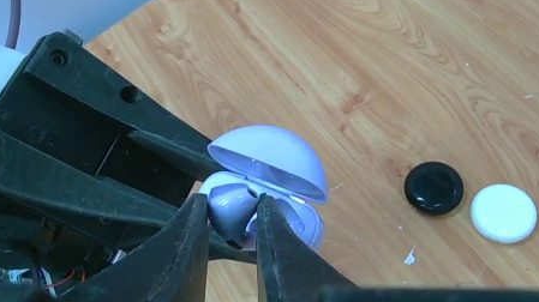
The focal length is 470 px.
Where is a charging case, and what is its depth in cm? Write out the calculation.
Location: (265, 158)
Endpoints: (202, 186), (327, 186)
Span in the image = 327 - 202 = 125 px
Real span ≈ 4.4 cm
Distance = focal length * real span / span in the image = 470 * 4.4 / 125 = 16.5 cm
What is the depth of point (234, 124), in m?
0.517
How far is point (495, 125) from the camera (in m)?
0.432
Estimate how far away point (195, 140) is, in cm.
19.2
